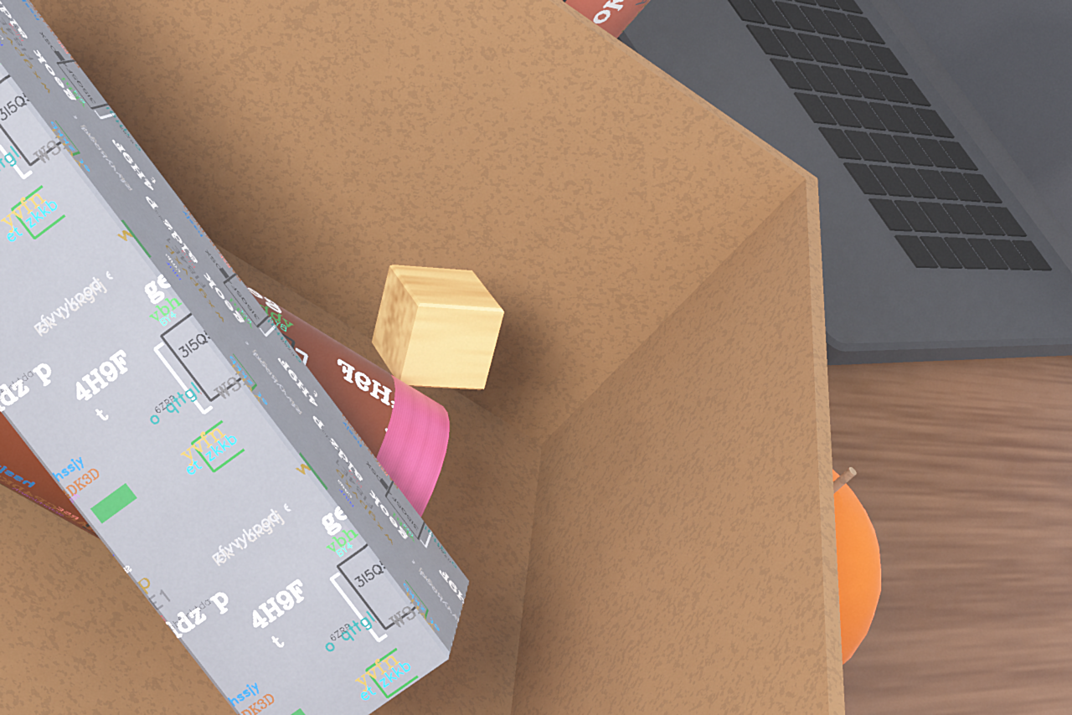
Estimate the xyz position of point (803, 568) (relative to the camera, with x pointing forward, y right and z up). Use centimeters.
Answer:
(45.1, 5.6, -4.4)

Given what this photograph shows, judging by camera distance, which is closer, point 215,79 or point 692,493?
point 692,493

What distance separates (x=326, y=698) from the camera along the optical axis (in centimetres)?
40.2

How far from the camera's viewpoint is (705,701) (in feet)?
1.498

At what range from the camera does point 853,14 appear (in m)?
0.979

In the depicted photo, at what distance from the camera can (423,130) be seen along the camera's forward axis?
0.563 meters

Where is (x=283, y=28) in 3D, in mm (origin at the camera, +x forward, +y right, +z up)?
(548, -64, 84)

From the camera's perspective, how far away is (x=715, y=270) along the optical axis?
22.92 inches

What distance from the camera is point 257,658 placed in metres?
0.402

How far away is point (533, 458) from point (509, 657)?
0.262 ft

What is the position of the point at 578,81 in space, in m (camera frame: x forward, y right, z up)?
(0.550, 0.011, 0.071)

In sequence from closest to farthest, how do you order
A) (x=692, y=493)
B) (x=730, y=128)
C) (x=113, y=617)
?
(x=113, y=617) → (x=692, y=493) → (x=730, y=128)

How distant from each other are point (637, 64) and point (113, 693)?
8.06 inches

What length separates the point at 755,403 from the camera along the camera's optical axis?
0.515 metres

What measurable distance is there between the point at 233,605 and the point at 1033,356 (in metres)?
0.549

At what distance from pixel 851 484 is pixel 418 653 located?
1.151 ft

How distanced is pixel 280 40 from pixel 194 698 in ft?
0.567

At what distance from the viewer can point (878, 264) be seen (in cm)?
82.3

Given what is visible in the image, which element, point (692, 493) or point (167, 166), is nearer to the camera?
point (692, 493)

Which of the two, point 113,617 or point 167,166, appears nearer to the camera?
point 113,617

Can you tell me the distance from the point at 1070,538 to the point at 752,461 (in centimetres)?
33.9

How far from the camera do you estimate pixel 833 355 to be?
0.763 metres

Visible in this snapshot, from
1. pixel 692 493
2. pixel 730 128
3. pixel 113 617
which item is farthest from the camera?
pixel 730 128
